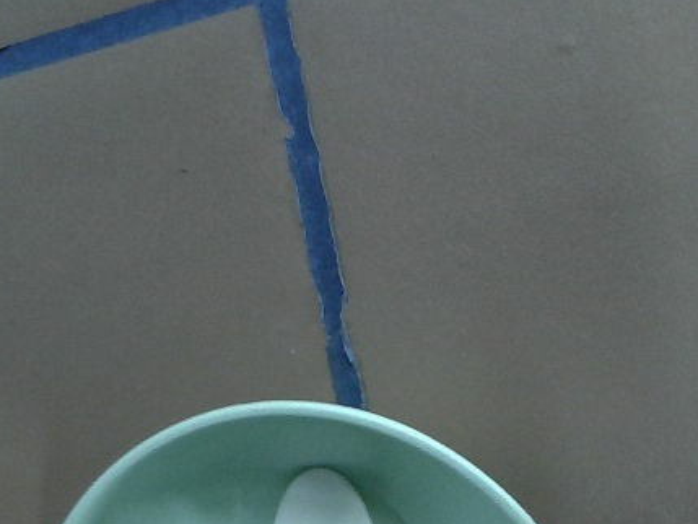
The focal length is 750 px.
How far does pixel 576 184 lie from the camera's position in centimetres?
21.5

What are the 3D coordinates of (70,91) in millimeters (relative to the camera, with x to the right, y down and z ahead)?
(-89, -54, 236)

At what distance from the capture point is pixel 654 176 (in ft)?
0.696

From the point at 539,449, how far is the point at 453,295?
0.050 meters

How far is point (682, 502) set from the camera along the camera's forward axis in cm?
21.0

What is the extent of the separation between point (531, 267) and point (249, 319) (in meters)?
0.084

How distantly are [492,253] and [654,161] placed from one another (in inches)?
1.96

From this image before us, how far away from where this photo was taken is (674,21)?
212mm

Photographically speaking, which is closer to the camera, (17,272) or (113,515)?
(113,515)

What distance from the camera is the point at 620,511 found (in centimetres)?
21.2

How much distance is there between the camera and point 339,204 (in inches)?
8.81

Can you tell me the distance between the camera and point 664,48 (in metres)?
0.212

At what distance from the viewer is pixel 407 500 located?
20.2 centimetres

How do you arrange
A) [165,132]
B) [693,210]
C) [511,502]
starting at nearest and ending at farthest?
[511,502]
[693,210]
[165,132]

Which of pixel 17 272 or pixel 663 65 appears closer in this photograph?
pixel 663 65

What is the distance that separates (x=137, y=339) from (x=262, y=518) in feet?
0.220

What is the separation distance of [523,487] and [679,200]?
0.090m

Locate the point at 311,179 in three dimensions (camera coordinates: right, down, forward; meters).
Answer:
(-0.011, -0.025, 0.225)

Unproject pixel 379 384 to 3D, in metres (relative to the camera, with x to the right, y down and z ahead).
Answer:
(0.009, 0.036, 0.221)

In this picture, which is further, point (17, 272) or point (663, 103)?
point (17, 272)

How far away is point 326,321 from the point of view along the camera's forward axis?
0.224 m

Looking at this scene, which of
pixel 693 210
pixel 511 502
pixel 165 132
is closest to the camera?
pixel 511 502

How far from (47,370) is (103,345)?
0.021 m
